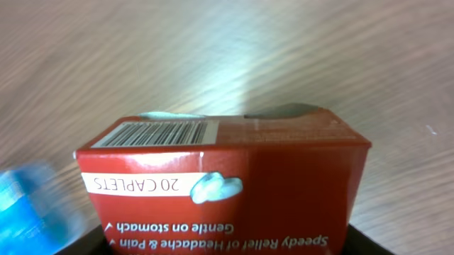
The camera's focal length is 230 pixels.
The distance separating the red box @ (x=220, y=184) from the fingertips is 4.9 cm.
